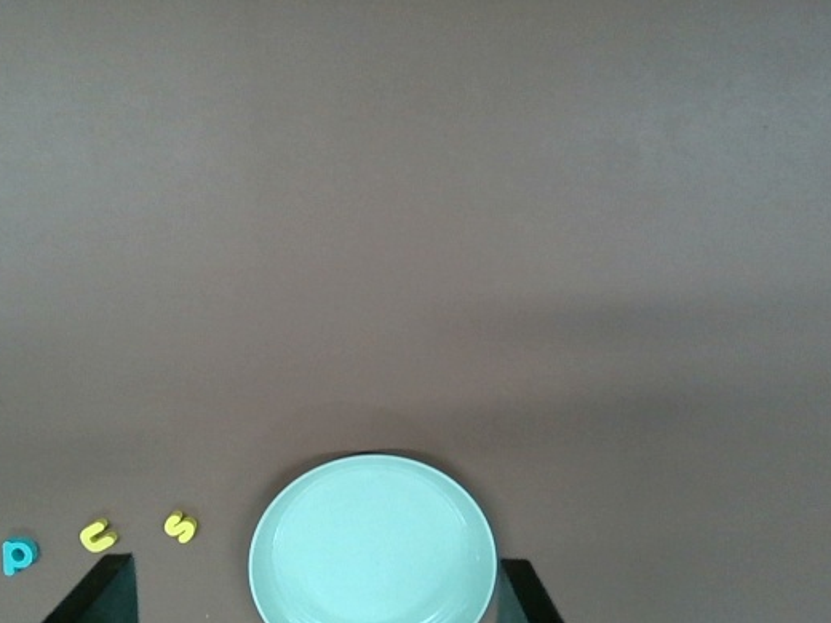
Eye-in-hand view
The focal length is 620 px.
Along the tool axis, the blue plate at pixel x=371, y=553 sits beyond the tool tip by 0.331 m.
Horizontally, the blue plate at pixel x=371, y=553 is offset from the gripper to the right.
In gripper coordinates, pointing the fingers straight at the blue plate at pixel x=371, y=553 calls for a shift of 0.021 m right and 0.150 m down.
